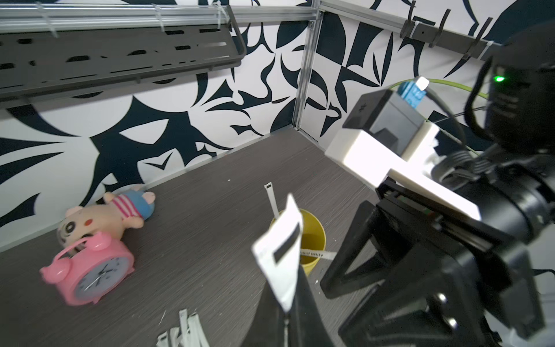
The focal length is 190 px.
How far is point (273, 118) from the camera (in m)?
0.85
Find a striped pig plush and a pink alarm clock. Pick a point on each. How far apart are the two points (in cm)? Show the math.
Striped pig plush: pixel (128, 207), depth ~ 46.2 cm
Pink alarm clock: pixel (85, 275), depth ~ 35.1 cm
Gap in the image plane ~ 9.3 cm
Depth gap = 46.2 - 35.1 = 11.1 cm
Straight-line distance = sqrt(gap in the image plane**2 + depth gap**2) = sqrt(9.3**2 + 11.1**2) = 14.5 cm
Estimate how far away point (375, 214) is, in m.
0.15
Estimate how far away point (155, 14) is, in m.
0.39
